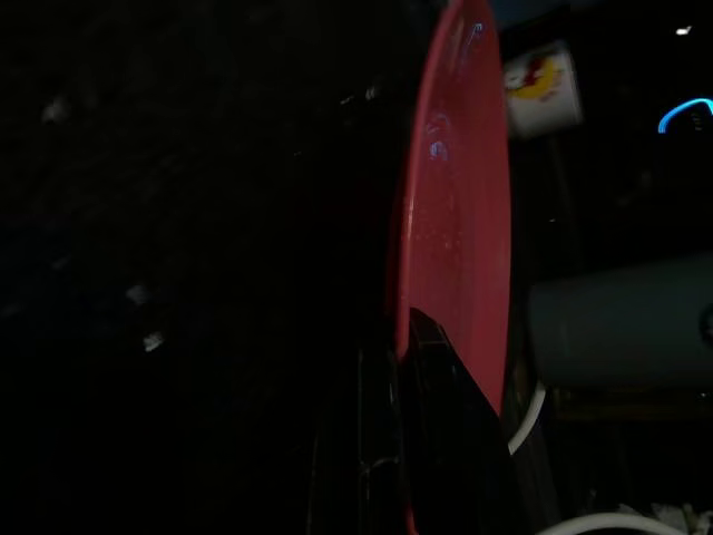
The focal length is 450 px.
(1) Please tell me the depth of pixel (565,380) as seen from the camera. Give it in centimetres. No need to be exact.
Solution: Looks like 44 centimetres.
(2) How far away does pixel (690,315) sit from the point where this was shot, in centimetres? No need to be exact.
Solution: 38 centimetres from the camera.
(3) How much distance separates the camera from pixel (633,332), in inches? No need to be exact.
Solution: 16 inches from the camera.
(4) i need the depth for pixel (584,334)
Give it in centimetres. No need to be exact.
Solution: It's about 42 centimetres away.
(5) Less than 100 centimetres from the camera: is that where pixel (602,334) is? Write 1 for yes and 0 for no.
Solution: 1
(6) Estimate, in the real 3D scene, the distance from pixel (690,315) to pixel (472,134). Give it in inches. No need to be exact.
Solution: It's about 12 inches.
